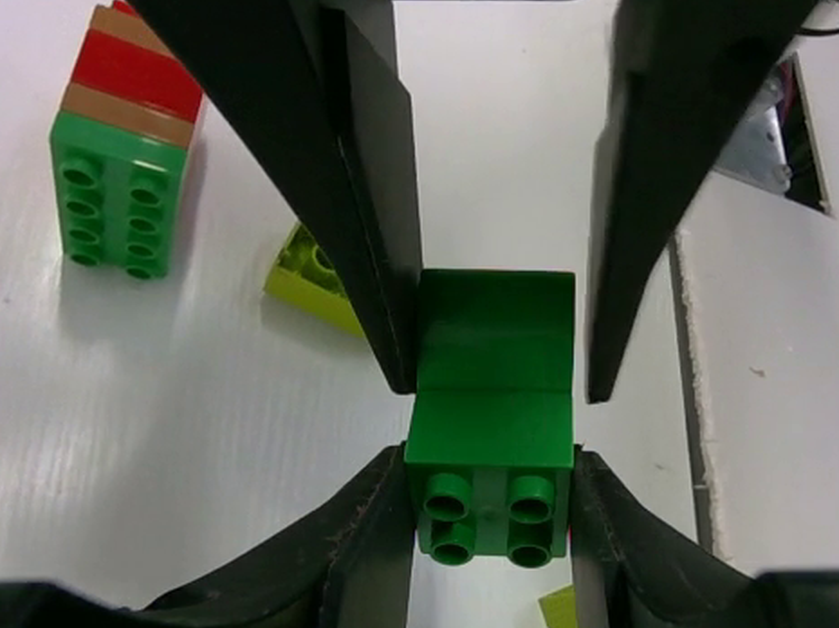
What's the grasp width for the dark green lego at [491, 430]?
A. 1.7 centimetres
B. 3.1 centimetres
B. 3.1 centimetres
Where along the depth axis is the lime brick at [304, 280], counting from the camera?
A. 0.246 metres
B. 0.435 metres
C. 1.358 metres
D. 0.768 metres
A. 0.246 metres
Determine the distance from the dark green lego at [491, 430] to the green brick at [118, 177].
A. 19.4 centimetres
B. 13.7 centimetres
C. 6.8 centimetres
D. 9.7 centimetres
B. 13.7 centimetres
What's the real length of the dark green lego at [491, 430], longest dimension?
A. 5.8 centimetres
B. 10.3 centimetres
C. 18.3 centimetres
A. 5.8 centimetres
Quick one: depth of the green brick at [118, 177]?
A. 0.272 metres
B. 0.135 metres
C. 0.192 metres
C. 0.192 metres
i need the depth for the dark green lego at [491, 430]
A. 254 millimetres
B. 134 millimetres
B. 134 millimetres
